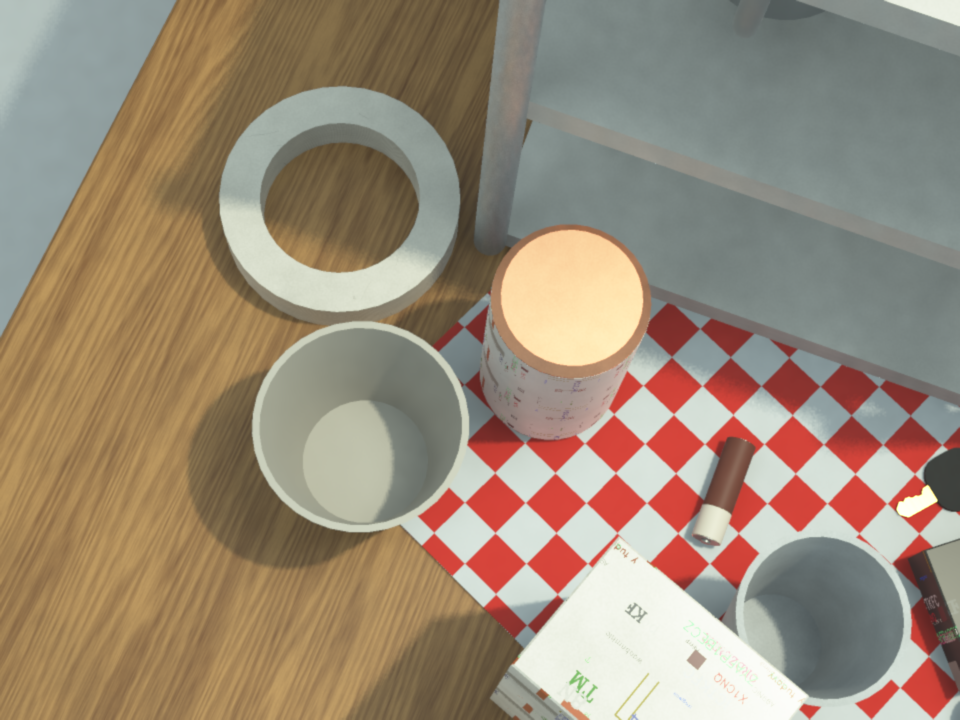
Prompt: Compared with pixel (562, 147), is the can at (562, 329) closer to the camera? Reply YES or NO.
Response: YES

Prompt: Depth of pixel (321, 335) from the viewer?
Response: 28.4 in

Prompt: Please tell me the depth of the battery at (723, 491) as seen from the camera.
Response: 30.5 in

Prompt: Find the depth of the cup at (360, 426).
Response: 31.0 in

